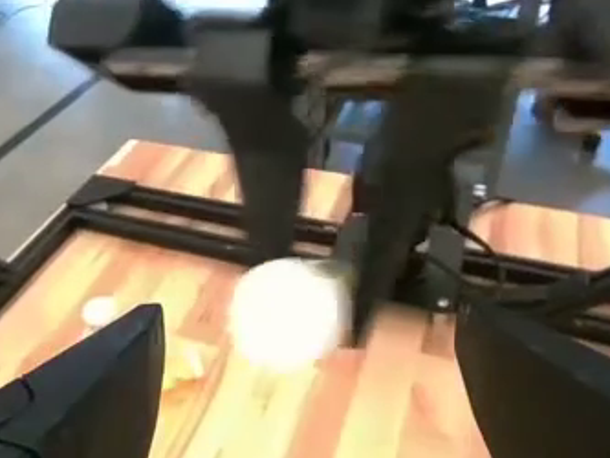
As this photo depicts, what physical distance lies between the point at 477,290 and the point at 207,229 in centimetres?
29.1

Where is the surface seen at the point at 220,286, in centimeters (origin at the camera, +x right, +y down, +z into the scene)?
(-8.8, 5.9, 60.5)

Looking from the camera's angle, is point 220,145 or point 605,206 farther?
point 220,145

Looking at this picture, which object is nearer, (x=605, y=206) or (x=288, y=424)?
(x=288, y=424)

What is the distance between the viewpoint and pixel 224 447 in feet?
1.531

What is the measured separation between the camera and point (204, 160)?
0.783m

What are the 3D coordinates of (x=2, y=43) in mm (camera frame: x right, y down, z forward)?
(-1752, -1077, 3276)

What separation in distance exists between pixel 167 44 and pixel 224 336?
407 mm

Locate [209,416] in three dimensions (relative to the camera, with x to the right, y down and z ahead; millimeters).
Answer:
(-80, 156, 488)

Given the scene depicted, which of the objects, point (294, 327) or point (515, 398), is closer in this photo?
point (515, 398)

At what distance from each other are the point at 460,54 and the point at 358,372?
0.396m

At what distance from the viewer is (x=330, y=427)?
481 mm

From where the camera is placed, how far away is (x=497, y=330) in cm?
9.4

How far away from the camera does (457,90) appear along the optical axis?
0.502 ft

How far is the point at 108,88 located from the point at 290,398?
2.637m

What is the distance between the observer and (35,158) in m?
2.338

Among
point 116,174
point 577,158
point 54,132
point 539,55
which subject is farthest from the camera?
point 54,132

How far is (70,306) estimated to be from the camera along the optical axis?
1.904ft

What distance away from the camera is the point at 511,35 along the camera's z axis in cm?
16.3

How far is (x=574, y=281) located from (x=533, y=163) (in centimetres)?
180.3

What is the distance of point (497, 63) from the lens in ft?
0.541

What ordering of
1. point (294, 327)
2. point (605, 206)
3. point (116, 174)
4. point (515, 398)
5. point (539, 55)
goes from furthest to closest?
point (605, 206)
point (116, 174)
point (539, 55)
point (294, 327)
point (515, 398)

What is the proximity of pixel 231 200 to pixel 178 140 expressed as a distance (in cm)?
180.7
